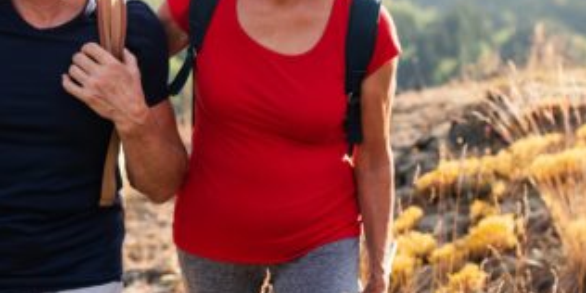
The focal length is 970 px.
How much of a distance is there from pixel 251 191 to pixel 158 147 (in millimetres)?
331

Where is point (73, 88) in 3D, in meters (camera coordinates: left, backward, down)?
(0.53, -2.30, -0.14)

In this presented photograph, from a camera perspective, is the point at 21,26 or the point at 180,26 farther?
the point at 180,26

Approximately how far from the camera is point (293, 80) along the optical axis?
2.67 m

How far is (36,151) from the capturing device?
2352 mm

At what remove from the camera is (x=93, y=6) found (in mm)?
2447

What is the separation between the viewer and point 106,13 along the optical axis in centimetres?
246

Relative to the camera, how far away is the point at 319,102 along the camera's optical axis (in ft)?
8.75

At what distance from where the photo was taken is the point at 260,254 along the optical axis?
8.93ft

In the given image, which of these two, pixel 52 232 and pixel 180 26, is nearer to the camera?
pixel 52 232

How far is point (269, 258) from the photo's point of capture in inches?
108

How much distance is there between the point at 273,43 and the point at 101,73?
60 cm

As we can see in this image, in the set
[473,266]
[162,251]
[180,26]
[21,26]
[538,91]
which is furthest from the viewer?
[538,91]

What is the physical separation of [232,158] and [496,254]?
1.95 metres

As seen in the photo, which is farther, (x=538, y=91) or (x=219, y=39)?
(x=538, y=91)

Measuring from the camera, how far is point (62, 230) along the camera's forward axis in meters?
2.39

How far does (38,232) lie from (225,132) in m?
0.63

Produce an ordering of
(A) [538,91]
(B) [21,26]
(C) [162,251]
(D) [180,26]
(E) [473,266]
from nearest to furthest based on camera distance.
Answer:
(B) [21,26] < (D) [180,26] < (E) [473,266] < (C) [162,251] < (A) [538,91]

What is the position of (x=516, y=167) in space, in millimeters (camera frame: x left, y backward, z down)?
(-1267, -5760, 116)

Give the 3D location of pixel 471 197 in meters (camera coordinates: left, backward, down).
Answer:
(-1.00, -5.64, 0.28)

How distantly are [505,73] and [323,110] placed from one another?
7.25 m

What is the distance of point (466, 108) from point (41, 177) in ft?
19.3

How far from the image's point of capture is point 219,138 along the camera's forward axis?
2745 mm
